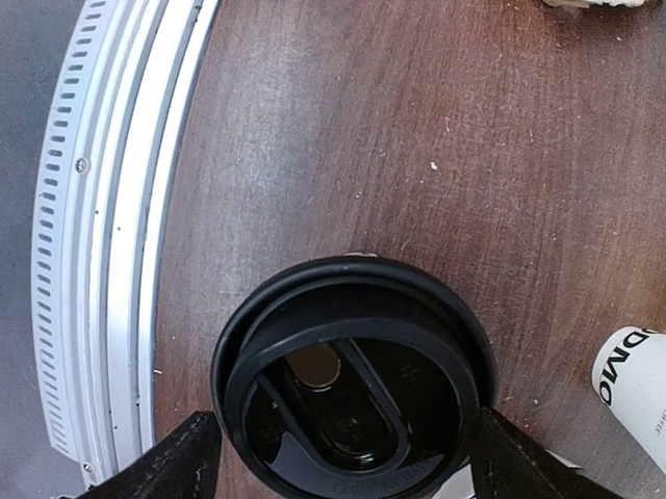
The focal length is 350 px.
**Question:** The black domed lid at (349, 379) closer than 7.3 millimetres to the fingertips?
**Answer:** no

